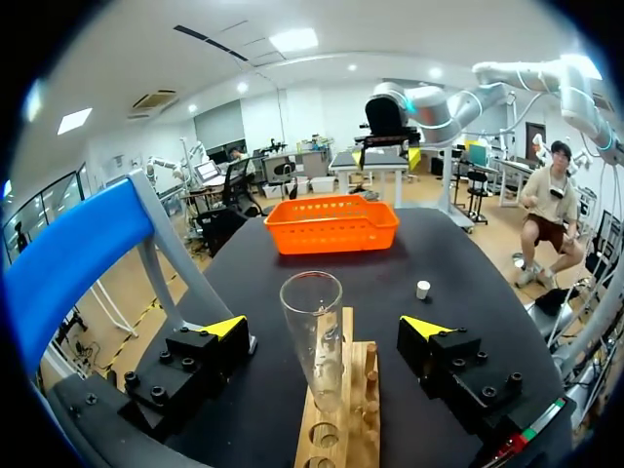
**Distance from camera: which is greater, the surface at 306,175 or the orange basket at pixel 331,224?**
The surface at 306,175 is deeper.

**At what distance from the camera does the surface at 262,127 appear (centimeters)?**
It's roughly 456.1 centimeters from the lens.

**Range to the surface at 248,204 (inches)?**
It's roughly 65.5 inches from the lens.

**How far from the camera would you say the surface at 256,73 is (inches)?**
Close to 105.9 inches.

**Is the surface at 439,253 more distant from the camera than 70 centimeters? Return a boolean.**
False

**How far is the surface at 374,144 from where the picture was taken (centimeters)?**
It's 37.4 centimeters away.

